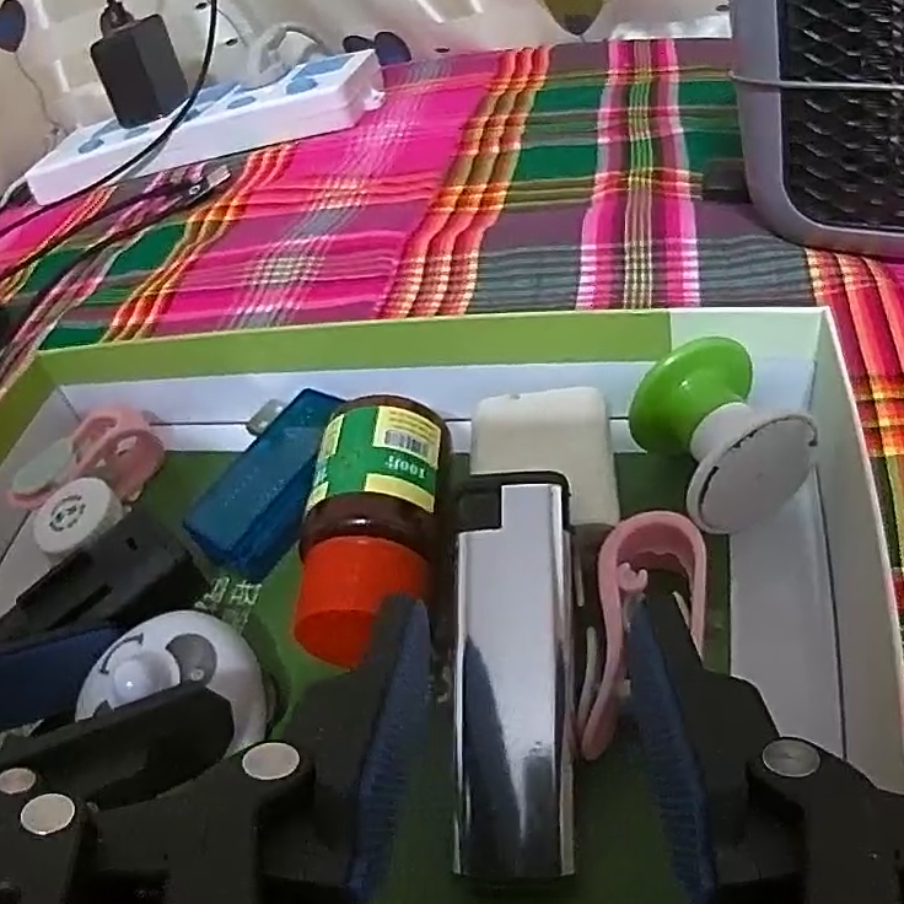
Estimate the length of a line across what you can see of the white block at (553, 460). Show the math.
Real span ≈ 3.1 cm
Opposite edges: (470, 470), (613, 453)
Span in pixels = sqrt((613 - 470)^2 + (470 - 453)^2) = 144 px
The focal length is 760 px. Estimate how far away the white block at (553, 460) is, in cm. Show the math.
Distance = focal length * real span / span in pixels = 760 * 3.1 / 144 = 16.4 cm
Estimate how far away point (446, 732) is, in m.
0.141
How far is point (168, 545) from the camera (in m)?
0.165
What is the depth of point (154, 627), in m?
0.143
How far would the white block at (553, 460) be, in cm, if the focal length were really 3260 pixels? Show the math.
Distance = focal length * real span / span in pixels = 3260 * 3.1 / 144 = 70.2 cm
